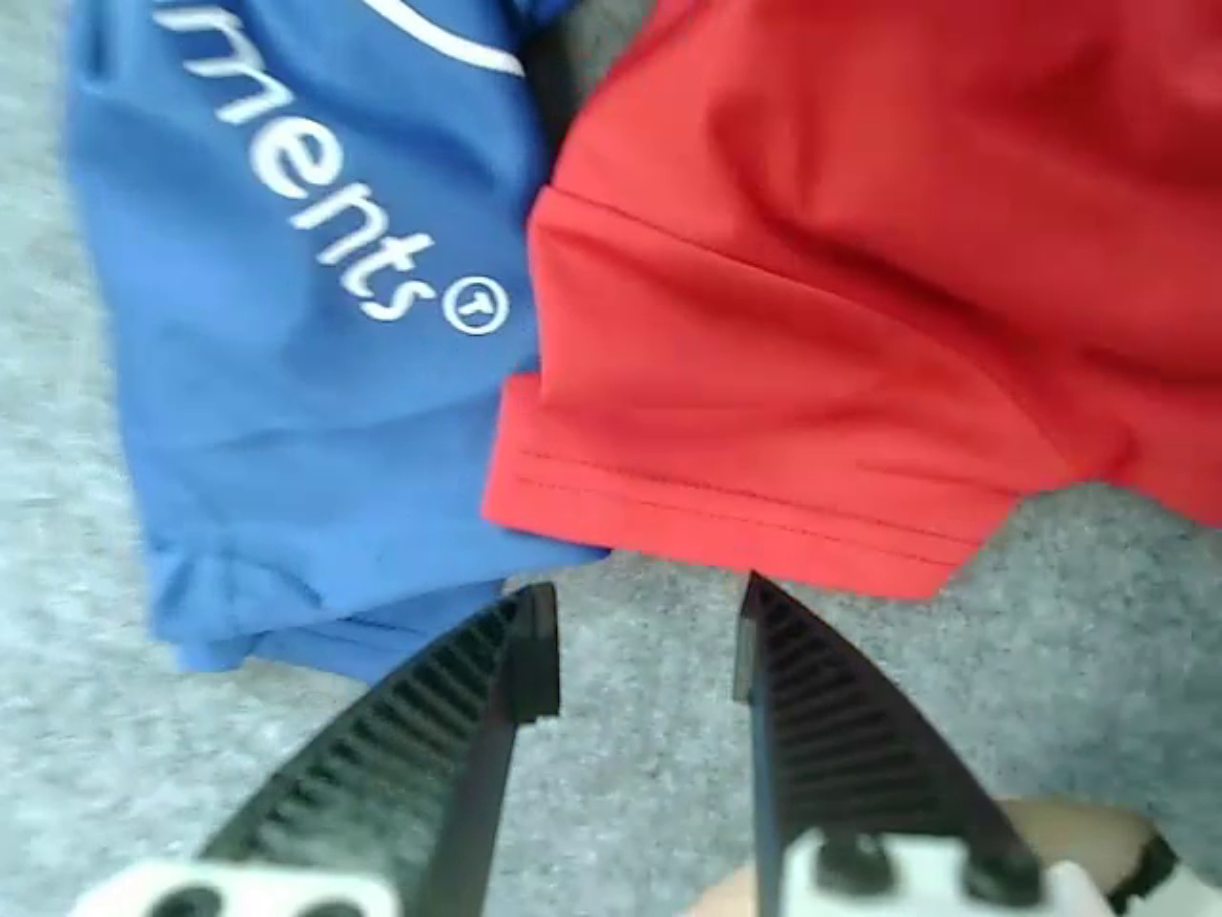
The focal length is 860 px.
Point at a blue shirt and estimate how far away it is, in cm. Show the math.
Position in the image: (289, 344)
Endpoints: (112, 347), (535, 323)
Apparent size = √((535 − 112)² + (347 − 323)²) = 424 px
Real size ≈ 8.9 cm
Distance from the camera = focal length × real size / apparent size = 860 × 8.9 / 424 = 18.1 cm
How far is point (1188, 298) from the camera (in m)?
0.16
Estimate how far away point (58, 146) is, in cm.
19.9
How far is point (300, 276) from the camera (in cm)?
16.6
